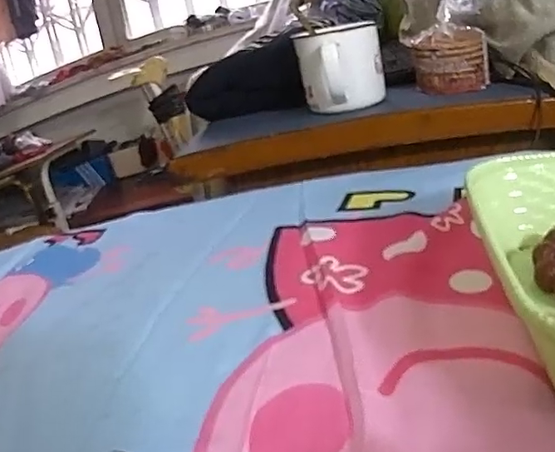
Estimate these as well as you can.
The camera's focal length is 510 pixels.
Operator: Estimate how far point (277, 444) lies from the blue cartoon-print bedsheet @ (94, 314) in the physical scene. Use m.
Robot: 0.193 m
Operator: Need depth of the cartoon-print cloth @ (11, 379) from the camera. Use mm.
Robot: 282 mm
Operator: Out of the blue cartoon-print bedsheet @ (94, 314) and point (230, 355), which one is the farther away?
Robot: the blue cartoon-print bedsheet @ (94, 314)
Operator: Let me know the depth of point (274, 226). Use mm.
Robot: 387 mm
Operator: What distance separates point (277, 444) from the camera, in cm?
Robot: 18.7 cm
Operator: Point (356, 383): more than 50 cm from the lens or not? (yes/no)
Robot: no
